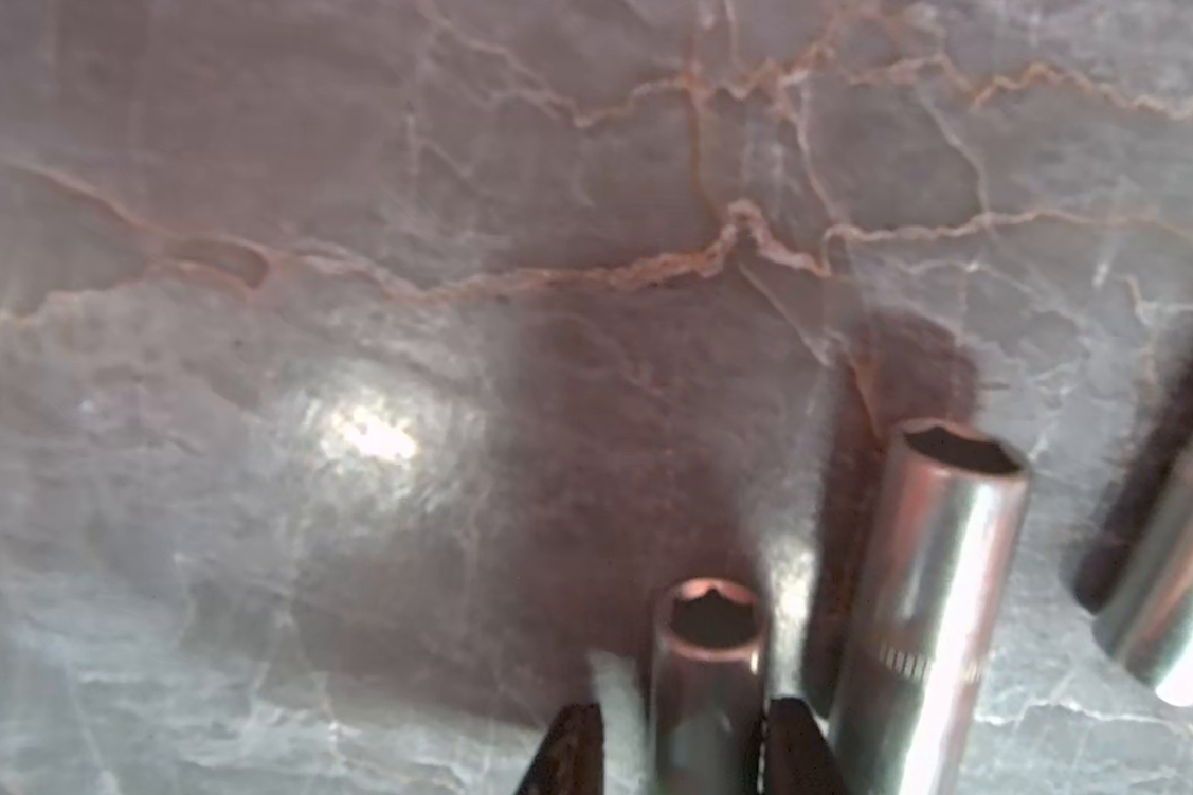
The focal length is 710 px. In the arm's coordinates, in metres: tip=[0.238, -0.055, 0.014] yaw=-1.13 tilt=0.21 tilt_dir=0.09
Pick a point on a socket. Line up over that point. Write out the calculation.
Socket: at (708, 669)
Spot straight below the gripper: (682, 736)
Error right in the image ≈ 0.003 m
Error up in the image ≈ 0.016 m
Image right, in the arm's axes = (cos(yaw), sin(yaw)) = (cos(-1.13), sin(-1.13)) = (0.427, -0.904)
Image up, in the arm's axes = (-sin(yaw), cos(yaw)) = (0.904, 0.427)
Move = error right · image right + error up · image up = 0.003 · (0.427, -0.904) + 0.016 · (0.904, 0.427) = (0.016, 0.004) m
New position = tip + move = (0.238, -0.055) + (0.016, 0.004) = (0.254, -0.051) m
Length of the move = √(0.016² + 0.004²) = 0.016 m
Lined up to begin with (within 0.02 m)? 0.016 < 0.02, so yes
